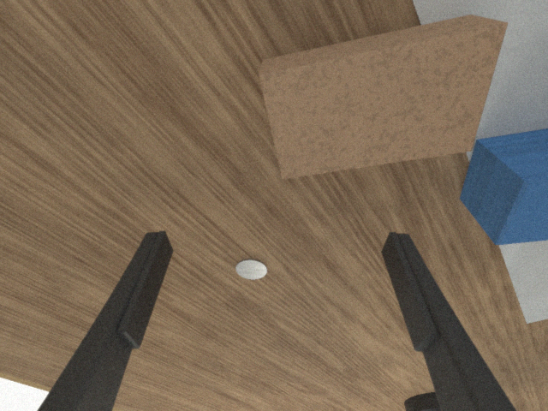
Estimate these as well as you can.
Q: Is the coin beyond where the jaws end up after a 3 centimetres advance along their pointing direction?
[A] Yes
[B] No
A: A
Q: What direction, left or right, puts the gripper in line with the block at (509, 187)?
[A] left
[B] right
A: B
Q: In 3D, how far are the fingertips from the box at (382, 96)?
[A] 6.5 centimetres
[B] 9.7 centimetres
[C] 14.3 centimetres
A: A
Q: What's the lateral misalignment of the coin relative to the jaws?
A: 1.9 centimetres left.
